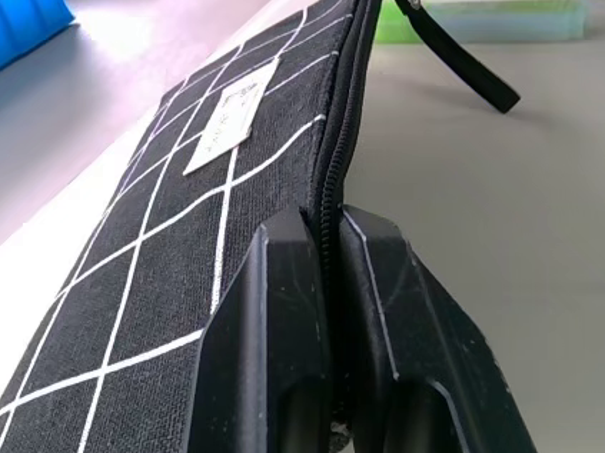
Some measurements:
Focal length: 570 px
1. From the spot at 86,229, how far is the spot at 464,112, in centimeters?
Approximately 16.9 cm.
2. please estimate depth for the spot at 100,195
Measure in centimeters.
Approximately 25.4 cm.
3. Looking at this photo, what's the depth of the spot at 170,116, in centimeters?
Approximately 25.0 cm.
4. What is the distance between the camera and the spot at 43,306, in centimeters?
Approximately 19.7 cm.
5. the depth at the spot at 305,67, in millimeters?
Approximately 170 mm.
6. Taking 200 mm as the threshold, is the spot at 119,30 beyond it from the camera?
Yes.
